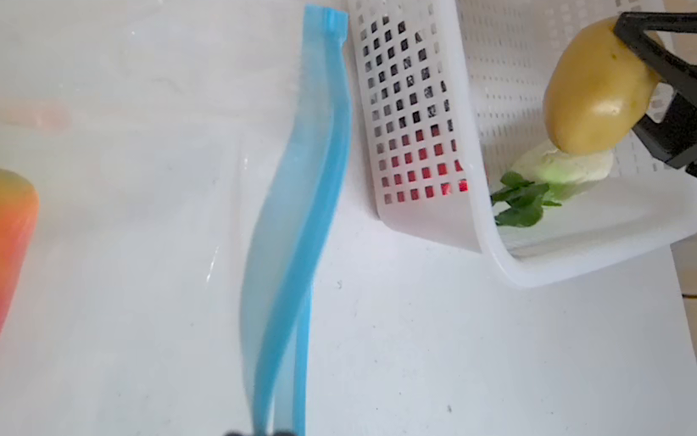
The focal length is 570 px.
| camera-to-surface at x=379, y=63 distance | 37 centimeters |
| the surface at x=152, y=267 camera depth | 28 centimeters |
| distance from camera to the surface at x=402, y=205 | 37 centimeters |
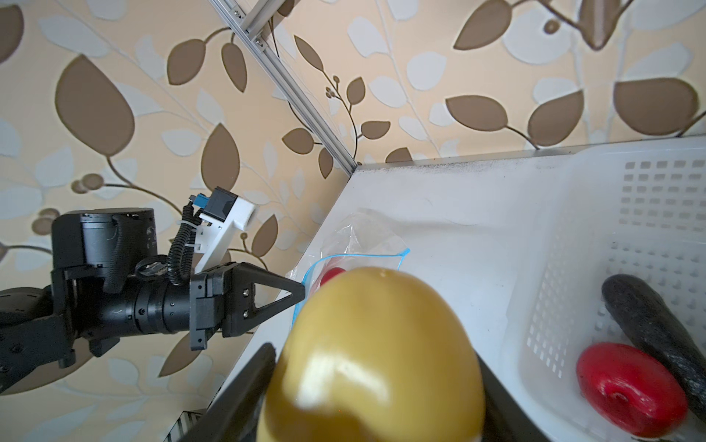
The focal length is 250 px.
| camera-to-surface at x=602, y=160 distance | 26 centimeters |
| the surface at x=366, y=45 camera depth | 47 centimeters |
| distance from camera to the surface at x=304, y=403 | 7 centimeters |
